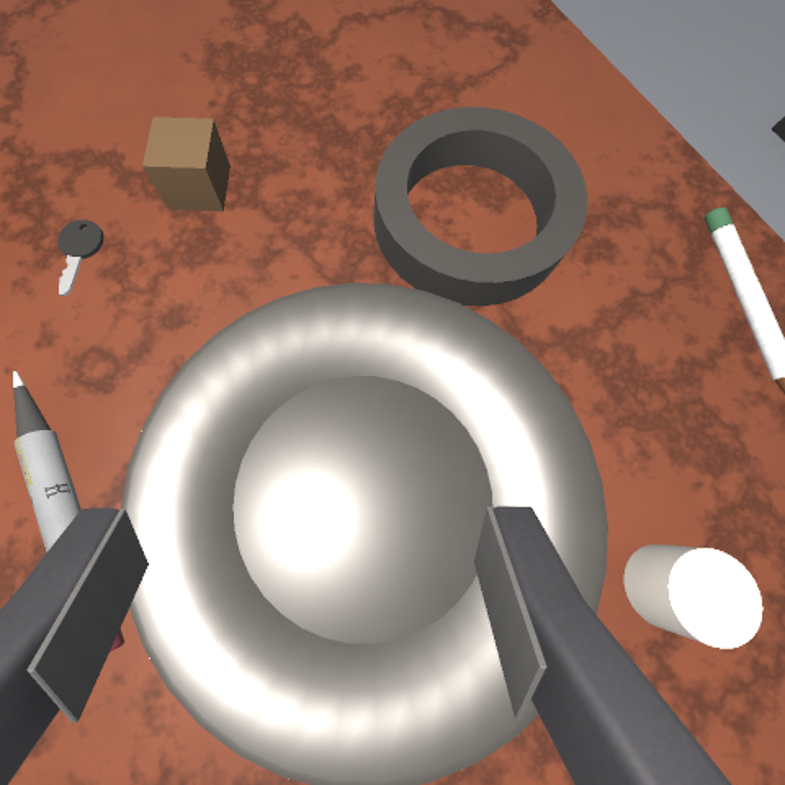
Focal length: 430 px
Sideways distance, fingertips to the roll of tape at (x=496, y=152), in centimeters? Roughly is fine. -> Right 9 cm.
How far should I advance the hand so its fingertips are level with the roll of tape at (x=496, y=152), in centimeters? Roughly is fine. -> 22 cm.
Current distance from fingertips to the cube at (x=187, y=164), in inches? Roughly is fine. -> 8 in.
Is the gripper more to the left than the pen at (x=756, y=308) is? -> Yes.
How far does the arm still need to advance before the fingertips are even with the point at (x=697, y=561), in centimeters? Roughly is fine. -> 4 cm.
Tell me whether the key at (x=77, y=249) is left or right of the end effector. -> Left.
